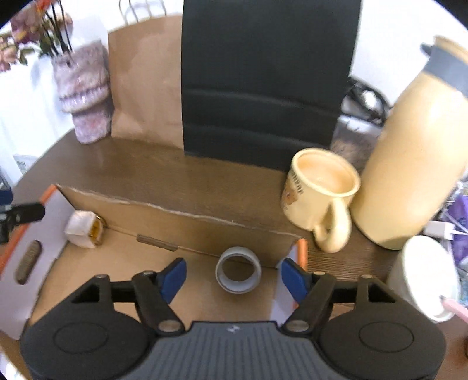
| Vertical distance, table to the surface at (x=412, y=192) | 4 inches |
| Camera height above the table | 9 inches |
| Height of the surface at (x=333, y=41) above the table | 9 inches |
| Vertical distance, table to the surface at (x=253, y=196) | 0 inches |
